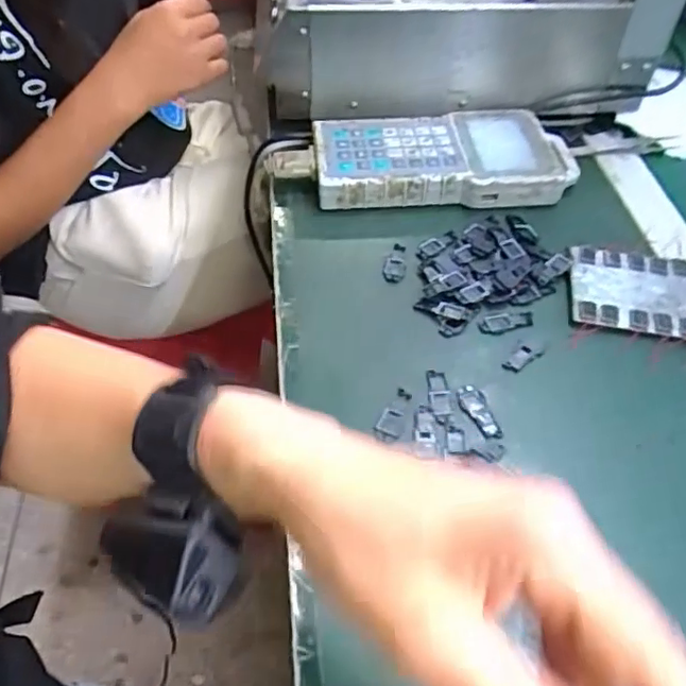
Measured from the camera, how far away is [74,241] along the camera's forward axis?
658 mm

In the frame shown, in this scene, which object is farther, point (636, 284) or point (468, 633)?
point (636, 284)

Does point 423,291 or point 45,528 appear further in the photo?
point 45,528

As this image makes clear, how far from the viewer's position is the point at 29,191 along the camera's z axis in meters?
0.624

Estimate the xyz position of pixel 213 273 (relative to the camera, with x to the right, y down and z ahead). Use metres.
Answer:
(-0.142, -0.077, 0.691)

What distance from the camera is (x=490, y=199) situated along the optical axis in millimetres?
516

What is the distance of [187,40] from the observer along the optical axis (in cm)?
58.2

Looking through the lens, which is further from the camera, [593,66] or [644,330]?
[593,66]

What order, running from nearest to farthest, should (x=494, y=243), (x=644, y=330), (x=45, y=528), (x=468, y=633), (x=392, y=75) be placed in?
(x=468, y=633), (x=644, y=330), (x=494, y=243), (x=392, y=75), (x=45, y=528)

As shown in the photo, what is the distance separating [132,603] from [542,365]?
2.813ft

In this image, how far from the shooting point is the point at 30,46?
572 millimetres

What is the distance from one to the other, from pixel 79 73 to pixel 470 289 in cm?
43.5

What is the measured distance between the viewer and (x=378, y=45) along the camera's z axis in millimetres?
565

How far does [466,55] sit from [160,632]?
0.922 m

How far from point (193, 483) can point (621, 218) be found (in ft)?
1.483

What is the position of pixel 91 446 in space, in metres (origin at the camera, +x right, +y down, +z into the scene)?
(-0.110, 0.045, 0.276)

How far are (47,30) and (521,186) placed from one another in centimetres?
43.9

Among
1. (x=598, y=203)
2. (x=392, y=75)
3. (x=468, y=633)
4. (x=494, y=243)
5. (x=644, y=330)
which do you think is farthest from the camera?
(x=392, y=75)

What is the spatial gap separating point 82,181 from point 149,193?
2.92 inches

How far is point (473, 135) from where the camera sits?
0.543m

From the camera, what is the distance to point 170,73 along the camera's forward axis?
1.966ft

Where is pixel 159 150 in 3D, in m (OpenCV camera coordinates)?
(-0.219, -0.230, 0.749)

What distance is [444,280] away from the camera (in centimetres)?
46.0
